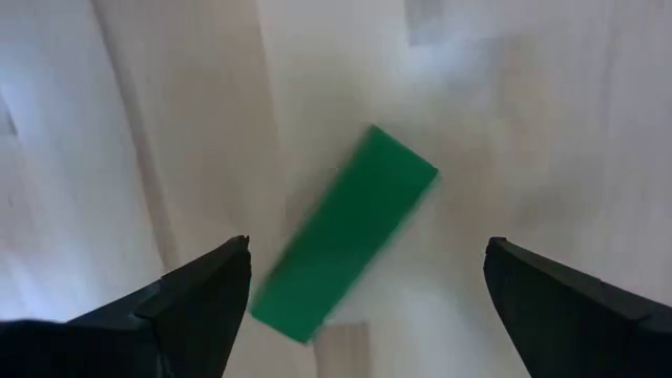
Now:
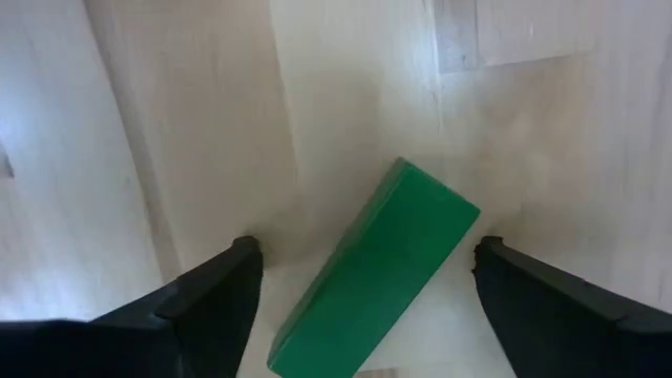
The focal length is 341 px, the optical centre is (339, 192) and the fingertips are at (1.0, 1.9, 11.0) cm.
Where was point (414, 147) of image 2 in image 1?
[384, 114]
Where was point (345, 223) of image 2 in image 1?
[318, 187]
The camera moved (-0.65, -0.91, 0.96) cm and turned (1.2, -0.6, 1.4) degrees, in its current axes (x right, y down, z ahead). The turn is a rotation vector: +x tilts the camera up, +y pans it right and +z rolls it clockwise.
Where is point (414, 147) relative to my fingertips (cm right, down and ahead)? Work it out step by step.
In image 1: (384, 114)
Lens distortion: small
Corrected for the turn = (384, 114) rotated by (-1.2, 0.6, -1.4) degrees = (386, 120)
Parallax in x = 386 − 414 = -28 px
Pixels from centre = 386 − 339 = 47 px
Depth = (focal length × move right − pixels from centre × move ahead) / parallax = (341 × (-0.65) − 47 × 0.96) / (-28) = (-221.65 − 45.12) / (-28) = -266.77 / (-28) = 9.5 cm
Right of the camera = (x − centre x) × depth / focal length = (414 − 339) × 9.5 / 341 = 2.1 cm
Down from the camera = (y − centre y) × depth / focal length = (147 − 192) × 9.5 / 341 = -1.3 cm
From the fingertips = (right, down, depth) − fingertips = (2.1, -1.3, 9.5) − (1.0, 1.9, 11.0) = (1.1, -3.2, -1.5) cm
Between the fingers? no
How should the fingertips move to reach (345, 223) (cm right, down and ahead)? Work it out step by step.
In image 1: (318, 187)
Lens distortion: small
Corrected for the turn = (318, 187) rotated by (-1.2, 0.6, -1.4) degrees = (322, 195)
Parallax in y = 195 − 223 = -28 px
Pixels from centre = 195 − 192 = 3 px
Depth = (focal length × move down − pixels from centre × move ahead) / parallax = (341 × (-0.91) − 3 × 0.96) / (-28) = (-310.31 − 2.88) / (-28) = -313.19 / (-28) = 11.2 cm
Right of the camera = (x − centre x) × depth / focal length = (345 − 339) × 11.2 / 341 = 0.2 cm
Down from the camera = (y − centre y) × depth / focal length = (223 − 192) × 11.2 / 341 = 1.0 cm
From the fingertips = (right, down, depth) − fingertips = (0.2, 1.0, 11.2) − (1.0, 1.9, 11.0) = (-0.8, -0.9, 0.2) cm
Between the fingers? maybe
